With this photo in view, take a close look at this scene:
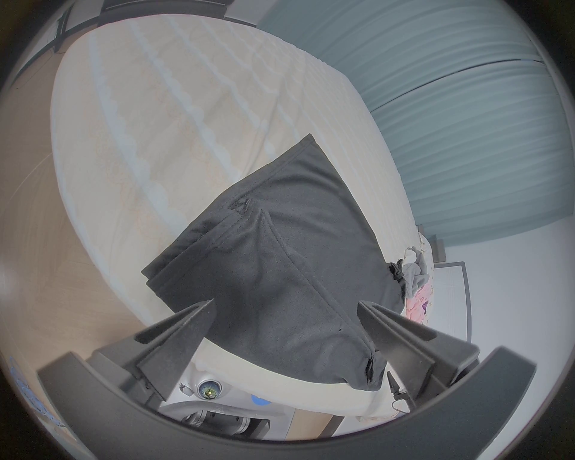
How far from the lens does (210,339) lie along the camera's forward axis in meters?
0.110

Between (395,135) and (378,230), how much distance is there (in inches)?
52.02

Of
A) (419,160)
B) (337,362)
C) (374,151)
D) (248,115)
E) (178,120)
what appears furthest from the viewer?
(419,160)

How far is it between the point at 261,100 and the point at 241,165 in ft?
0.445

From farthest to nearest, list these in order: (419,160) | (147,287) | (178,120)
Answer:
1. (419,160)
2. (178,120)
3. (147,287)

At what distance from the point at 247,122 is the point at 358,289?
0.328 m

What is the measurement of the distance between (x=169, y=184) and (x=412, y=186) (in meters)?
1.844

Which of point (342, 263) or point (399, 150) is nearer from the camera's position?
point (342, 263)

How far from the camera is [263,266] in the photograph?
0.150m

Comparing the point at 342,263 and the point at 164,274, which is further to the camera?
the point at 342,263

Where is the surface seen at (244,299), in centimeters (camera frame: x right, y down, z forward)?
(-3.9, 6.4, 13.2)

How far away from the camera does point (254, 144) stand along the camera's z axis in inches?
6.89

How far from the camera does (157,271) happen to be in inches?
3.72

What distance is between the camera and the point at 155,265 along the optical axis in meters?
0.094

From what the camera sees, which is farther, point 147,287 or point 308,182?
point 308,182

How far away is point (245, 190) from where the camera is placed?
0.156 metres

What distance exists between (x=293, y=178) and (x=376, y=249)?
28.1 cm

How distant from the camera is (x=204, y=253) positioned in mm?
117

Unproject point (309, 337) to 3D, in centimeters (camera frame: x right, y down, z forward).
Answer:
(2.8, 13.6, 17.3)

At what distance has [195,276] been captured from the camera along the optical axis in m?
0.110

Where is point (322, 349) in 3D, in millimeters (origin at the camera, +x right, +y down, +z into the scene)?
(49, 167, 183)

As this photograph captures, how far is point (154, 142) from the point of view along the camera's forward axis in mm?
101

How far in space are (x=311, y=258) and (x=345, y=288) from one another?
98 mm
